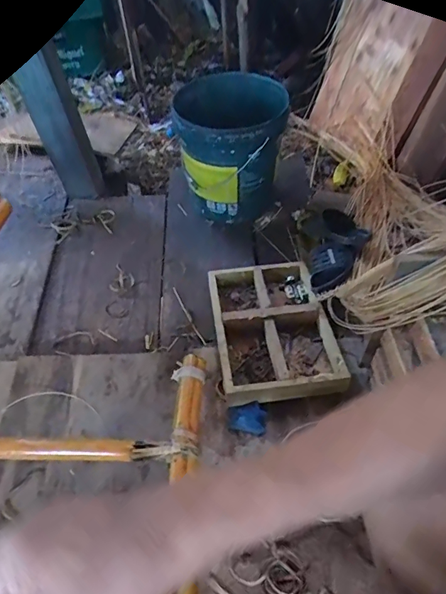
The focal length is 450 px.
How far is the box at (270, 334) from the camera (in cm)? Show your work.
Edge pixels: (268, 264), (287, 400)
True size ~ 31.9 cm
Apparent size = sqrt((287 - 268)**2 + (400 - 264)**2) = 137 px
Distance from the camera = focal length * true size / apparent size = 450 * 31.9 / 137 = 104.8 cm
